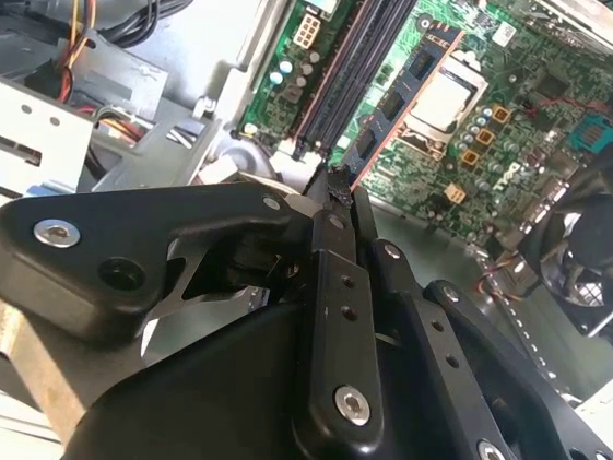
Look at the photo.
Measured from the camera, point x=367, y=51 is 28.0 cm away.
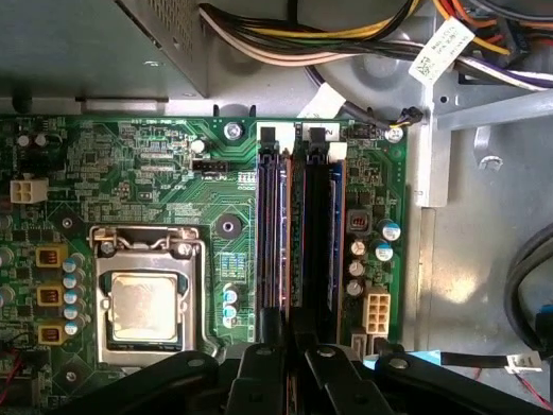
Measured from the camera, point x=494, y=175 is 21.2 cm away.
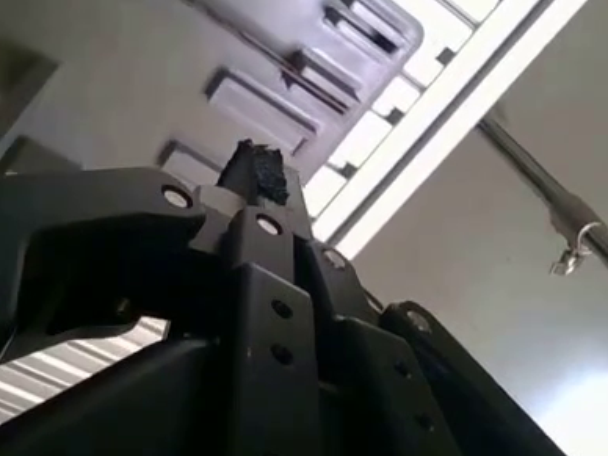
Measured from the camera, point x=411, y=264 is 138.7 cm away.
